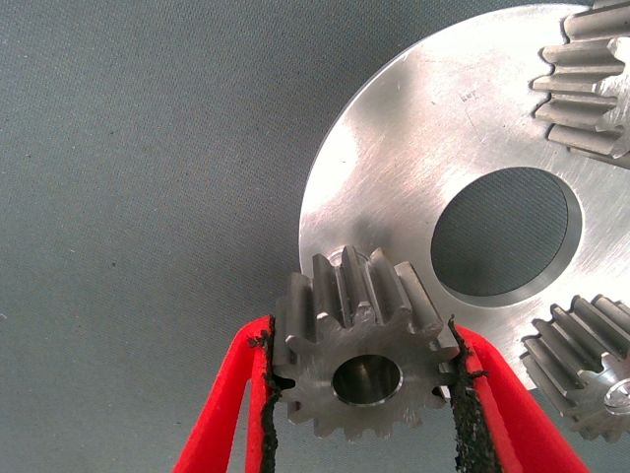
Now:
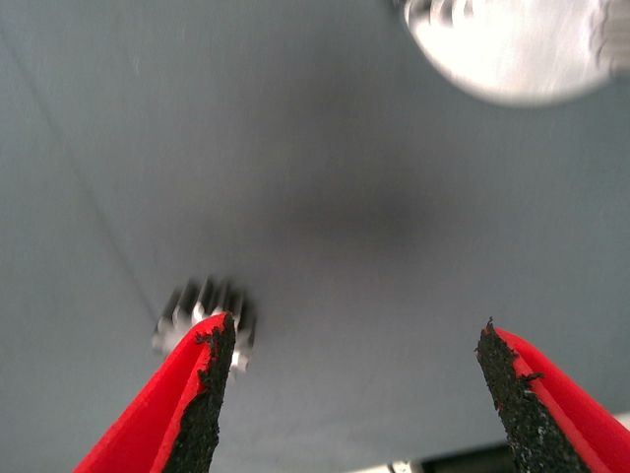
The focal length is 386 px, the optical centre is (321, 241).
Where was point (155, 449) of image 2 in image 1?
on the gripper
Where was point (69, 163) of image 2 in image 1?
out of view
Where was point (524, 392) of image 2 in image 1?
on the gripper
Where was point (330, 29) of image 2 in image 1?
[208, 304]
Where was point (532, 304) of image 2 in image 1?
out of view
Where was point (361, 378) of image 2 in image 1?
out of view
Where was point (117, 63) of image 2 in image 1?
out of view
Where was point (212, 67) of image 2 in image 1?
[74, 321]
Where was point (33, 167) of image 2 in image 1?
out of view
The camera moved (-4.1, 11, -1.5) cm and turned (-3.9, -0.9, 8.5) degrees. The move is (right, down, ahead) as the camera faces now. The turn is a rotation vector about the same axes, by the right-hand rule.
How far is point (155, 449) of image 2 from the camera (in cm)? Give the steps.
Same point in image 1: it moves with the camera, so can't triangulate
Estimated depth ≈ 6.3 cm
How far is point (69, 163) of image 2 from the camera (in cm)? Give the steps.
Same point in image 1: out of view, so can't triangulate
Estimated depth ≈ 18.0 cm
